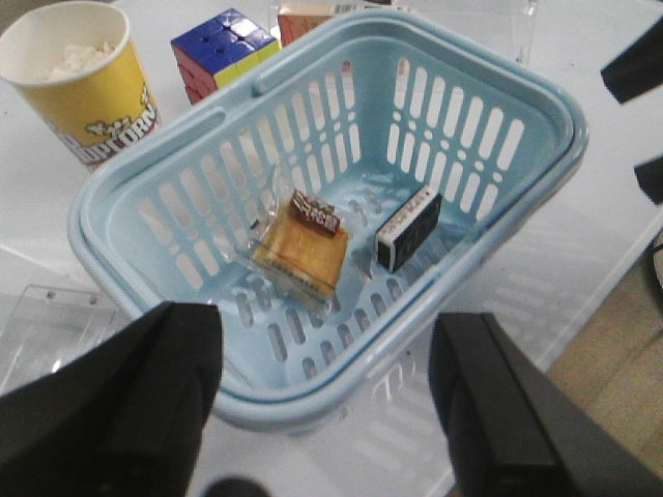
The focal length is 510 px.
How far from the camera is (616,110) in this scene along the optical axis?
1.956ft

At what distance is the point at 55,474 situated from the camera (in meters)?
0.066

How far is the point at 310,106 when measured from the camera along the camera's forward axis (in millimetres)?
440

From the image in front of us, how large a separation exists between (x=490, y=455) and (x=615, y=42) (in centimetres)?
73.1

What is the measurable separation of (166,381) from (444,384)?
0.172 ft

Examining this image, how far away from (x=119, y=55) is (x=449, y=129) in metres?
0.315

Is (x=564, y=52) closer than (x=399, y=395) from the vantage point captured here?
No

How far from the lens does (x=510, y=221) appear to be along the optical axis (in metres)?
0.302

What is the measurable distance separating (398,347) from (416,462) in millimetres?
183

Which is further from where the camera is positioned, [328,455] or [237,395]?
[328,455]

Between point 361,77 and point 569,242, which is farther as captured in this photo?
point 569,242

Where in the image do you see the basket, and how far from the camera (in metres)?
(155,155), 0.361 metres

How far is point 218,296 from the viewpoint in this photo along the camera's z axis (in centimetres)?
48.4

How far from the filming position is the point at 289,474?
404 millimetres

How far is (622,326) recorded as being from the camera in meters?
1.223

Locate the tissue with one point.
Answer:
(408, 230)

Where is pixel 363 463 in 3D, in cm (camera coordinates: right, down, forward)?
(2.4, 18.9, 40.5)

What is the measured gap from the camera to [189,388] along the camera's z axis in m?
0.087

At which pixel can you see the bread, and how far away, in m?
[303, 246], 0.443 m

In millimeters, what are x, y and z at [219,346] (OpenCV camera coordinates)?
(-24, 26, 110)
